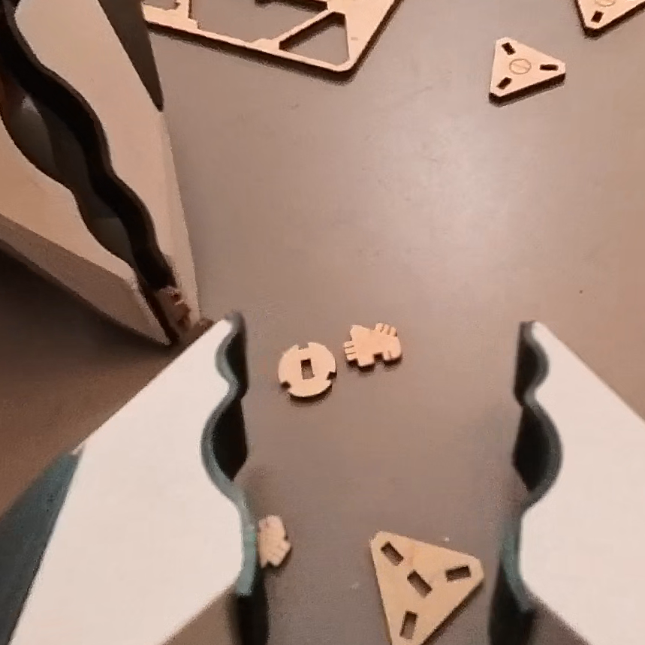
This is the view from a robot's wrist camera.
Operator: How far is the surface at (36, 458) away from the surface at (229, 114)?
Robot: roughly 0.139 meters
Operator: Estimate how far the surface at (336, 219) lies from the surface at (380, 586) in the physical scene.
Robot: ~0.118 meters
Operator: Looking at this photo, is the surface at (263, 3) or the surface at (36, 458) farther from where the picture was taken?
Robot: The surface at (263, 3) is further.
Operator: In terms of depth, which comes first from the camera: the surface at (229, 114) or the surface at (380, 586)?
Robot: Closer: the surface at (380, 586)
Operator: Can you measure the surface at (263, 3) to the surface at (610, 95)?
Robot: They're about 0.145 meters apart.
Operator: For this image, determine the depth of the surface at (610, 95).
Robot: Somewhere near 0.214 meters.
